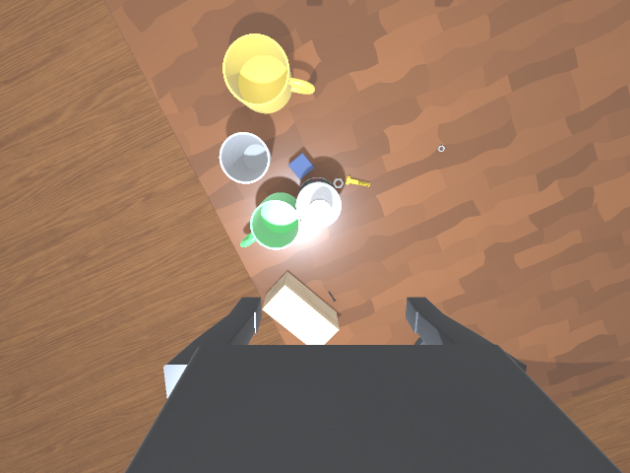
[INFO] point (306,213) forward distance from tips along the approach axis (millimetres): 321
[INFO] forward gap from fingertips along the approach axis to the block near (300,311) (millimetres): 384
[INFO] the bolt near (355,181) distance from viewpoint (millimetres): 574
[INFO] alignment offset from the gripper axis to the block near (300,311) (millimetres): left: 28; down: 194
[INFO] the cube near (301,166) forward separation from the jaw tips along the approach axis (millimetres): 421
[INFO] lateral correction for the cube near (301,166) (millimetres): left: 26
